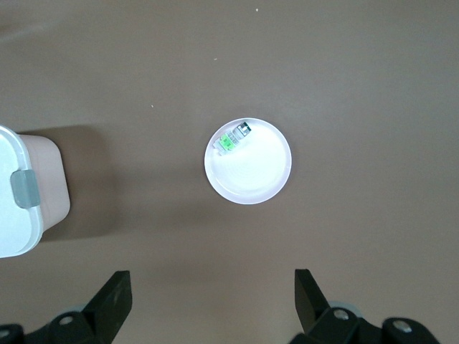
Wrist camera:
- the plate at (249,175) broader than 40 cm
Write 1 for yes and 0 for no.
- 0
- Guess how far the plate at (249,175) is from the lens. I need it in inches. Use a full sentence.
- The plate at (249,175) lies at roughly 23.9 in from the camera.
